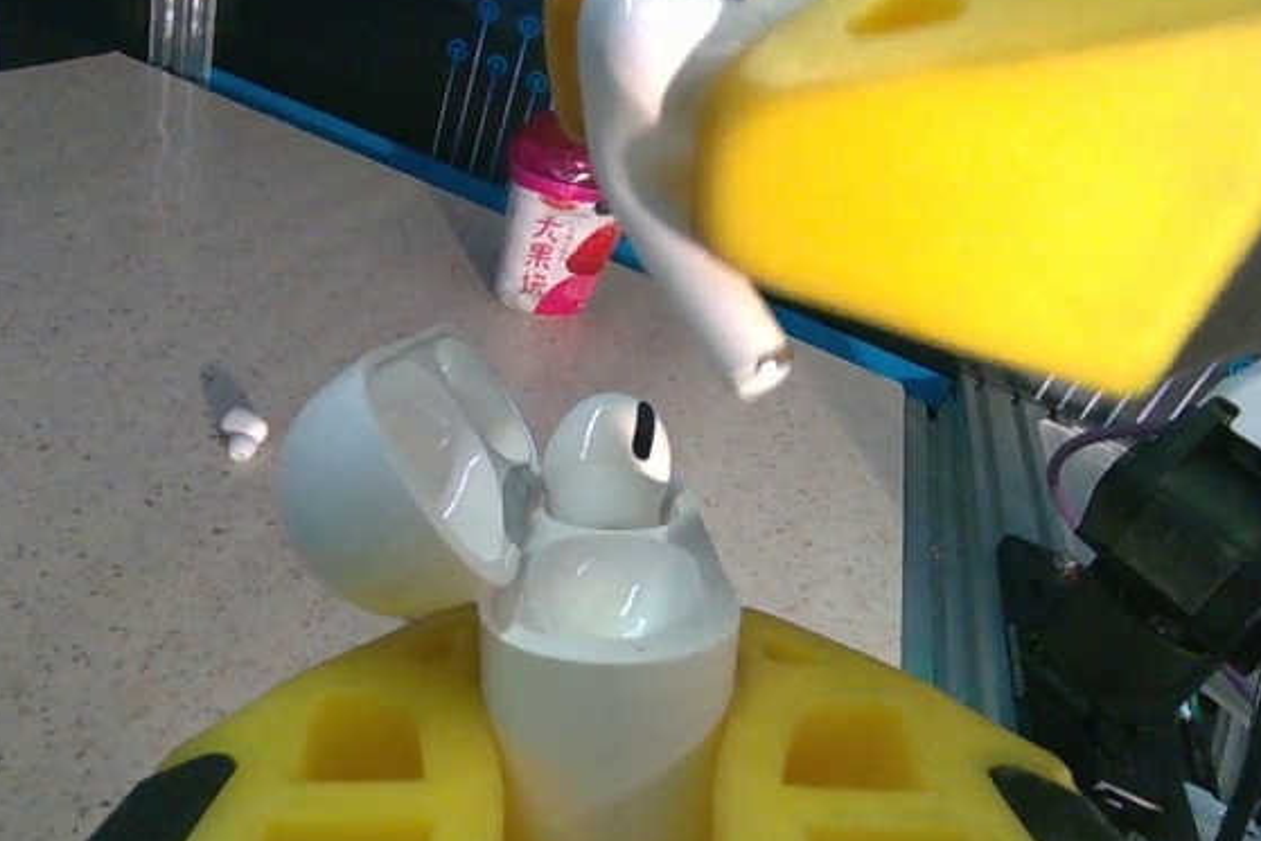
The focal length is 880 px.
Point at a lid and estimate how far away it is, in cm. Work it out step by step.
Pixel: (407, 467)
Edge pixels: (348, 372), (471, 601)
Size in the image = √((471 − 348)² + (601 − 372)²) = 260 px
True size ≈ 1.9 cm
Distance = focal length × true size / size in the image = 880 × 1.9 / 260 = 6.4 cm
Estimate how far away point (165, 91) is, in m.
0.70
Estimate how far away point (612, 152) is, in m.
0.06
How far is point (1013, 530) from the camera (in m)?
0.52
